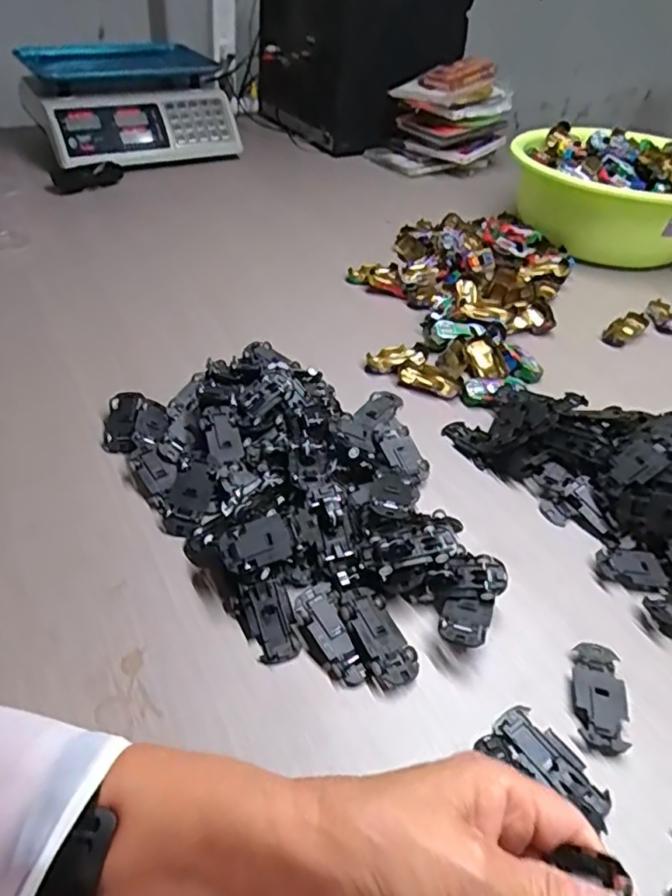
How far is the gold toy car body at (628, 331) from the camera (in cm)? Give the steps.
Opposite edges: (602, 342), (645, 315)
Physical size ≈ 6.0 cm
Size in the image = √((645 − 602)² + (342 − 315)²) = 51 px
Focal length ≈ 600 px
Distance = focal length × physical size ÷ size in the image = 600 × 6.0 ÷ 51 = 70.6 cm
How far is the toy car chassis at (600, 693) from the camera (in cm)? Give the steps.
Opposite edges: (592, 643), (605, 756)
Physical size ≈ 6.9 cm
Size in the image = √((605 − 592)² + (756 − 643)²) = 114 px
Distance = focal length × physical size ÷ size in the image = 600 × 6.9 ÷ 114 = 36.3 cm
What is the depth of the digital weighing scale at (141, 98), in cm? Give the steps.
Opposite edges: (22, 107), (229, 98)
Physical size ≈ 40.3 cm
Size in the image = √((229 − 22)² + (107 − 98)²) = 207 px
Distance = focal length × physical size ÷ size in the image = 600 × 40.3 ÷ 207 = 116.8 cm
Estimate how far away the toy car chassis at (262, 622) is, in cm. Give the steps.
Opposite edges: (254, 583), (275, 665)
Physical size ≈ 5.5 cm
Size in the image = √((275 − 254)² + (665 − 583)²) = 85 px
Distance = focal length × physical size ÷ size in the image = 600 × 5.5 ÷ 85 = 38.8 cm
